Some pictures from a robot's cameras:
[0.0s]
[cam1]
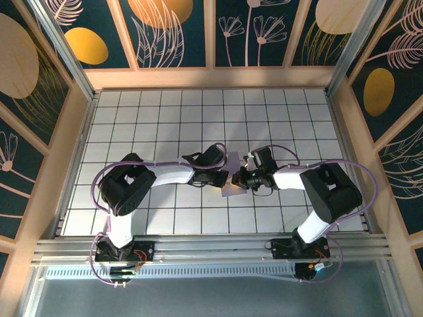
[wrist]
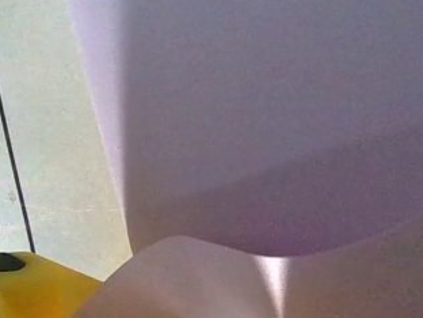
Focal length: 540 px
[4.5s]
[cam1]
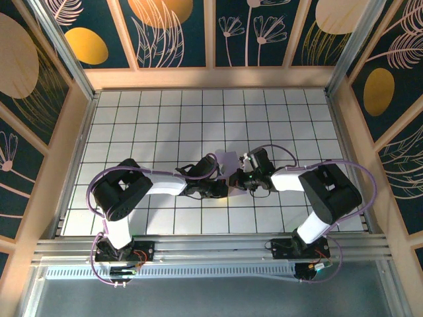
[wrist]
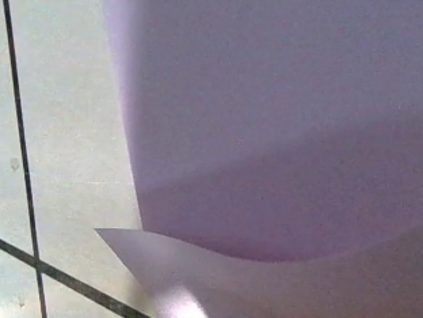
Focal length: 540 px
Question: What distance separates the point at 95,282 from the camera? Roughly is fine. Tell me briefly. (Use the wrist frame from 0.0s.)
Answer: Its depth is about 113 millimetres.

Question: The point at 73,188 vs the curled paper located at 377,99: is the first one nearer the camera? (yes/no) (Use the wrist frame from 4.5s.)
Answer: no

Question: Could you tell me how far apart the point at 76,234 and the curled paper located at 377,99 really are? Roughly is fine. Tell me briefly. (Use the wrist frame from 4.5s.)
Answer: Around 98 millimetres.

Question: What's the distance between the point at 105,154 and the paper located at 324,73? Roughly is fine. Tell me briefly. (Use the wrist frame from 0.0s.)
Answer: I'd say 67 millimetres.

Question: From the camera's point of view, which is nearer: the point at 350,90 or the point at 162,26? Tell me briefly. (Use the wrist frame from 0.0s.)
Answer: Should be the point at 350,90.

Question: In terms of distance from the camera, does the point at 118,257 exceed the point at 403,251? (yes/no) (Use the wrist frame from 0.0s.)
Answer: yes

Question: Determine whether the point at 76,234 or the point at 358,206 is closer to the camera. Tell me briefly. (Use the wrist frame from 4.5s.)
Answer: The point at 358,206, by the look of it.

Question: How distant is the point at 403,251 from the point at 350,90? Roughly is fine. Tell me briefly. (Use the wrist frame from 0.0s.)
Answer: That's roughly 21 millimetres.

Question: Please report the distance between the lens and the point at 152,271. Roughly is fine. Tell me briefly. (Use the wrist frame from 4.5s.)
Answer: 116 millimetres or so.

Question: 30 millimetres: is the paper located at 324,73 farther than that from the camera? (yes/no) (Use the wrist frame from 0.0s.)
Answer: yes

